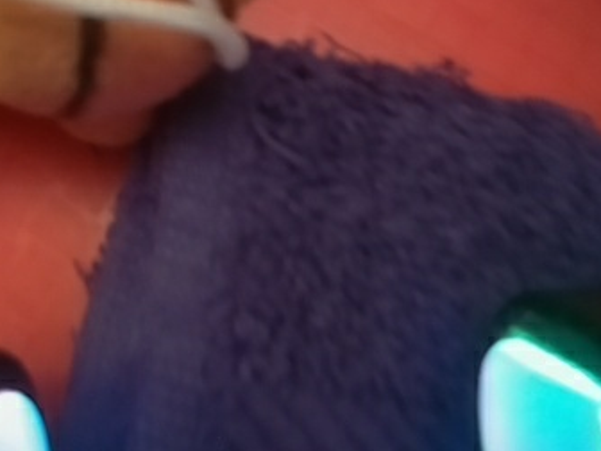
> How far is it from the purple cloth located at <410, 255> over to the point at <355, 183>? Measure in inches.
The real-world distance between the purple cloth located at <410, 255> and the point at <355, 183> is approximately 0.4 inches.
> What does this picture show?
A blurry close-up of a dark purple fuzzy cloth on a red surface, with a tan object and a white cord-like piece at the upper left and bright cyan shapes at the lower corners.
> How far away from the viewer does the purple cloth located at <410, 255> sit? Measure in inches.
The purple cloth located at <410, 255> is at a depth of 2.9 inches.
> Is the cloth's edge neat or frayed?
Frayed, with loose threads
> What's the z-distance of the point at <330, 373> from the camera? Measure in inches.
The point at <330, 373> lies at roughly 2.7 inches from the camera.
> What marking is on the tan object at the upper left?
A dark stripe
